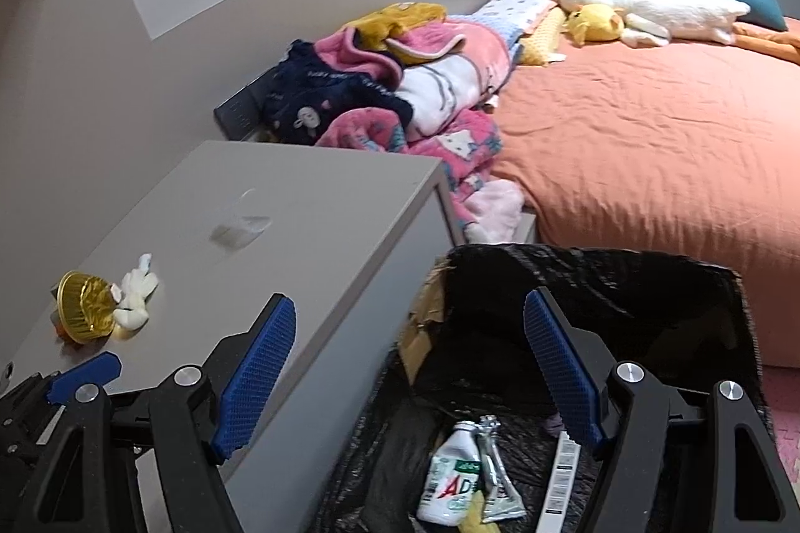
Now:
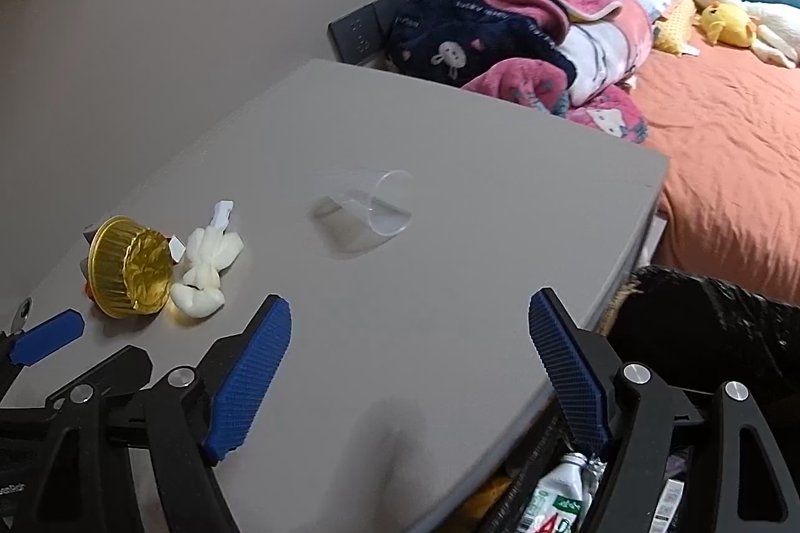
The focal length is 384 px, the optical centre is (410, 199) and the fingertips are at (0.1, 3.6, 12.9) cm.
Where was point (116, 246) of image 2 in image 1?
[75, 287]
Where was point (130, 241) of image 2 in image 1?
[84, 284]
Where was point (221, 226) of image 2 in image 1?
[144, 270]
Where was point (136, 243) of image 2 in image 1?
[88, 285]
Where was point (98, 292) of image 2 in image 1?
[66, 322]
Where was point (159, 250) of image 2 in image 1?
[104, 292]
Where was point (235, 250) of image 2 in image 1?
[153, 284]
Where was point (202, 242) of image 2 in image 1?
[130, 280]
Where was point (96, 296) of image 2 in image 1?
[65, 324]
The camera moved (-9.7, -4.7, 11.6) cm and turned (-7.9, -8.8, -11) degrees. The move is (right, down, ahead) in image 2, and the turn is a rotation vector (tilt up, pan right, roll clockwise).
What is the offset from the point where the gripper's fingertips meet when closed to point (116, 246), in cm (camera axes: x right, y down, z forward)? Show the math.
Match in image 1: (75, 287)
Lens distortion: noticeable, but triangulation still works here
Without the rotation = (75, 287) rotated by (7.9, 8.8, 11) degrees = (165, 174)
Parallax in y = 174 - 246 = -72 px
Pixels from centre = 174 - 199 = -25 px
Depth = (focal length * move down - pixels from centre * move ahead) / parallax = (384 * (-4.7) - (-25) * 11.6) / (-72) = (-1804.8 - (-290)) / (-72) = -1514.8 / (-72) = 21.0 cm
Right of the camera: about -20.7 cm
Down from the camera: about 3.3 cm
Offset = (right, down, depth) - fingertips = (-20.7, 3.3, 21.0) - (0.1, 3.6, 12.9) = (-20.8, -0.3, 8.1) cm
Between the fingers? no
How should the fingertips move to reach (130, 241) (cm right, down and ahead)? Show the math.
Match in image 1: (84, 284)
Lens distortion: noticeable, but triangulation still works here
Without the rotation = (84, 284) rotated by (7.9, 8.8, 11) degrees = (173, 173)
Parallax in y = 173 - 241 = -68 px
Pixels from centre = 173 - 199 = -26 px
Depth = (focal length * move down - pixels from centre * move ahead) / parallax = (384 * (-4.7) - (-26) * 11.6) / (-68) = (-1804.8 - (-301.6)) / (-68) = -1503.2 / (-68) = 22.1 cm
Right of the camera: about -20.2 cm
Down from the camera: about 3.1 cm
Offset = (right, down, depth) - fingertips = (-20.2, 3.1, 22.1) - (0.1, 3.6, 12.9) = (-20.3, -0.5, 9.2) cm
Between the fingers? no
